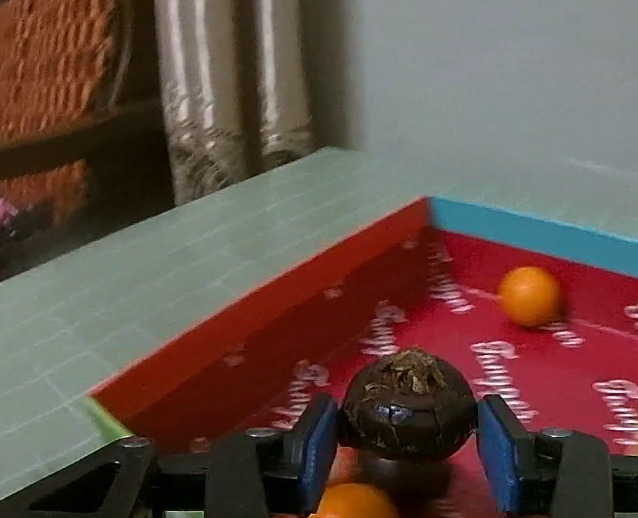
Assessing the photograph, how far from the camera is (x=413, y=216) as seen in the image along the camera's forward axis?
32.3 cm

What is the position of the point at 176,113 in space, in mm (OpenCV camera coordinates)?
(-185, -183, 698)

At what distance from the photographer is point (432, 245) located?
0.339 metres

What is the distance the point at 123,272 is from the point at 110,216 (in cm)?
41.1

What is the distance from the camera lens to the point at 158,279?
1.290 feet

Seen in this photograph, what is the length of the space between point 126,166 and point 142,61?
0.486ft

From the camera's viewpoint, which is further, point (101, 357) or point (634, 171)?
point (634, 171)

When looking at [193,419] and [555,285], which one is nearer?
[193,419]

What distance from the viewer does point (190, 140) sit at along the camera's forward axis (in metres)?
0.689

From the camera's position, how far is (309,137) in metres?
0.692

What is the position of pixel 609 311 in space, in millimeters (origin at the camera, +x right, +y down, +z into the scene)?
(155, 28, 278)

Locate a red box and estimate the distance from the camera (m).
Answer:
[273, 301], 0.252 m

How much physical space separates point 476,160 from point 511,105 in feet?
0.247

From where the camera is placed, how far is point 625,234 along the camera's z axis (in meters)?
0.410

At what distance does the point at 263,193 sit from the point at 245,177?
155 mm

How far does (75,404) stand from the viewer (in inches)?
10.67

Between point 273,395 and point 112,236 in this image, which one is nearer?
point 273,395

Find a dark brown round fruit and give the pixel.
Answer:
[408, 406]

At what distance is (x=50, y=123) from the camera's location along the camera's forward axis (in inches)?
34.72
